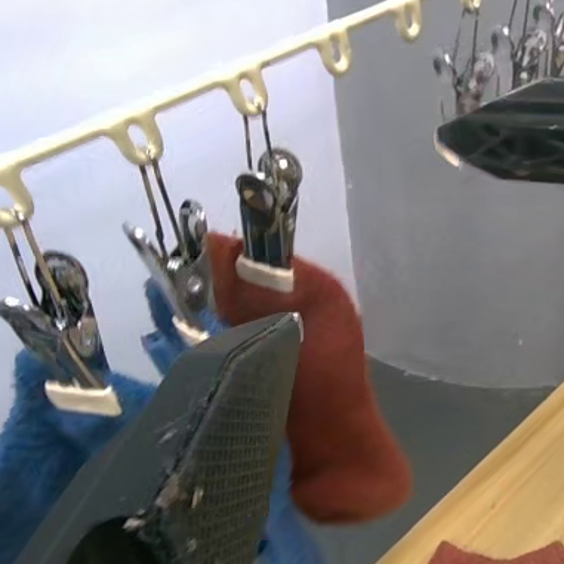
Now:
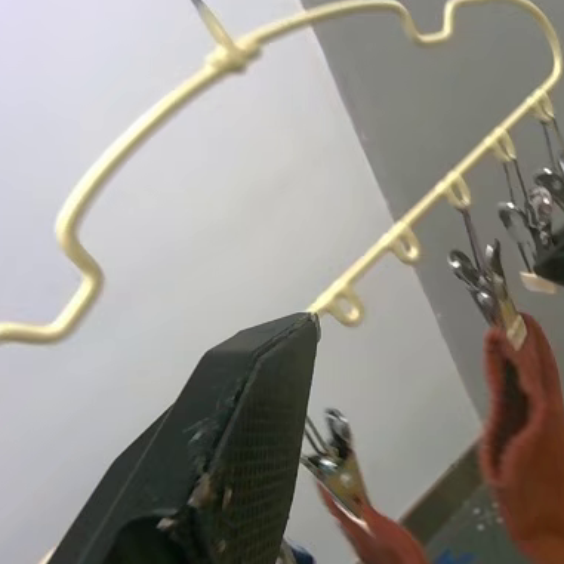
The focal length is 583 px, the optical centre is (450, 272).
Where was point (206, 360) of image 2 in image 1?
on the gripper
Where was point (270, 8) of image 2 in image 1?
out of view
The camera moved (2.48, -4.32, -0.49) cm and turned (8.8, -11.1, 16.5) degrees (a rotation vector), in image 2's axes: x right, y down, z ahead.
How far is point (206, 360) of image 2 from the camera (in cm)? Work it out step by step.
In image 1: it moves with the camera, so can't triangulate
Depth ≈ 7.8 cm
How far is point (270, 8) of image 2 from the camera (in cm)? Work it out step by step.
In image 1: out of view, so can't triangulate
Depth ≈ 86.6 cm
